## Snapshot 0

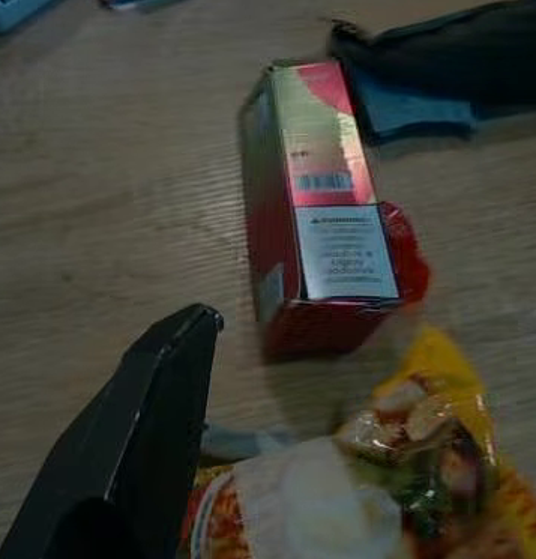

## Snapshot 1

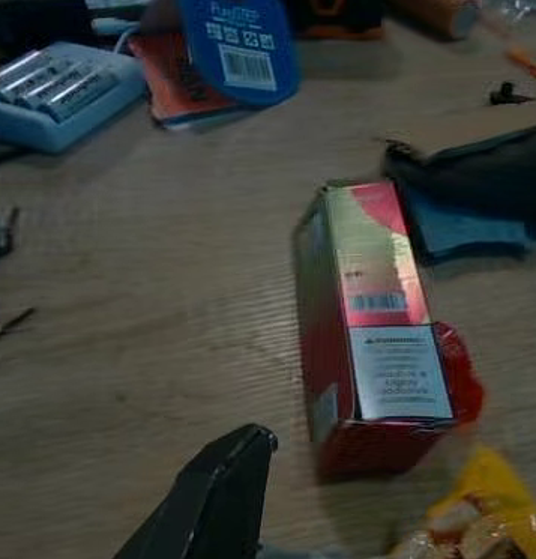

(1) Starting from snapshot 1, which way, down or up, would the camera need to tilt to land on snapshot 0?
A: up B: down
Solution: B: down
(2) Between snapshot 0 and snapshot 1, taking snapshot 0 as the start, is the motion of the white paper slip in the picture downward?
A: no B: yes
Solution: B: yes
